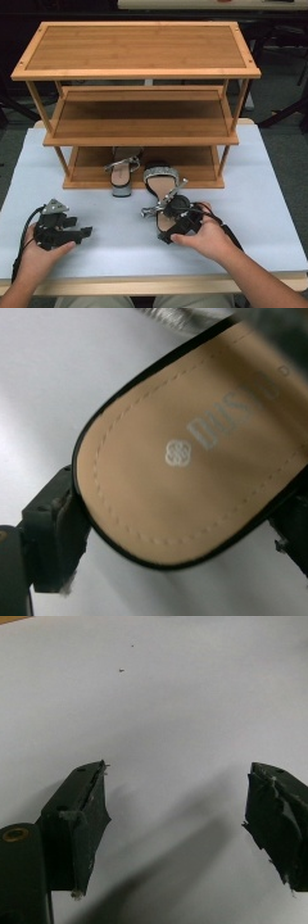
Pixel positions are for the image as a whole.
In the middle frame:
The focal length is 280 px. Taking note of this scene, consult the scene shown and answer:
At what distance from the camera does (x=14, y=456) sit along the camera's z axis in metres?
0.134

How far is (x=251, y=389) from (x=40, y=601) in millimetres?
114

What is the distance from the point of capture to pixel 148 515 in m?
0.075

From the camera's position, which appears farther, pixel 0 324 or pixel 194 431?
pixel 0 324

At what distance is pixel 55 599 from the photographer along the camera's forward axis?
0.407 feet

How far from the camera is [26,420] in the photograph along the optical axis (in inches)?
5.34

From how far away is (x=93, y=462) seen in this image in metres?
0.078

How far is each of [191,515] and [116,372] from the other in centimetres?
8.8

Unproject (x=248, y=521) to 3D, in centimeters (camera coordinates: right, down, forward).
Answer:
(2.5, 1.6, 7.4)

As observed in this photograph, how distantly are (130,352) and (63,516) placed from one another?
0.093m

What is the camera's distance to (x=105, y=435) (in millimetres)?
78

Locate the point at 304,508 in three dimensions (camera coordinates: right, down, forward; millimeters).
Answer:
(42, 13, 77)

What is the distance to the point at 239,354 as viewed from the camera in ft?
0.257

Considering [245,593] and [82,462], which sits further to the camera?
[245,593]

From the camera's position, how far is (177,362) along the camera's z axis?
0.079m

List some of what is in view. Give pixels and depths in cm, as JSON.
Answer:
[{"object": "sandal", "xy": [199, 448], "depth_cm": 7.6}]

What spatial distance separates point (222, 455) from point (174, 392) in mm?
22
